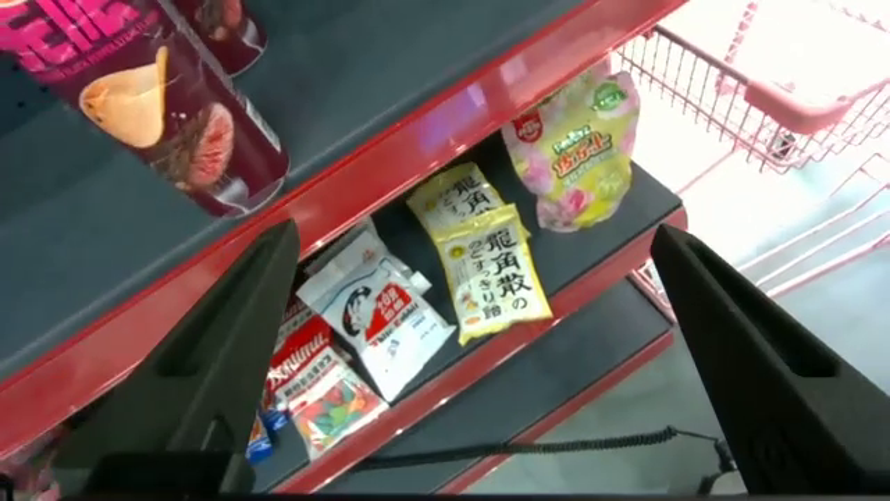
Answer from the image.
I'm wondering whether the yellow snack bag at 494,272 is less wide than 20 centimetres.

Yes.

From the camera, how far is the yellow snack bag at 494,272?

Approx. 25.6 inches.

